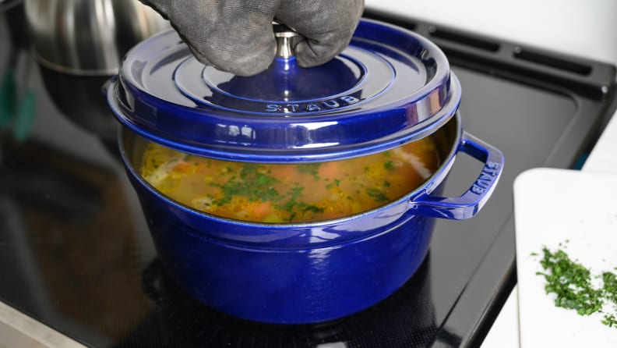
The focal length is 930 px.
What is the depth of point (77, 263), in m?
0.79
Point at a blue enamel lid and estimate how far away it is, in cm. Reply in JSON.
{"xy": [288, 101], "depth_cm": 67.1}
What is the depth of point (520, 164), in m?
0.89
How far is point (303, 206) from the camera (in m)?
0.70
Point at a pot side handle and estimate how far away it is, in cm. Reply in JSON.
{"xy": [473, 192], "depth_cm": 68.5}
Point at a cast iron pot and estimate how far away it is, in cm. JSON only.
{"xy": [304, 136], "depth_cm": 63.1}
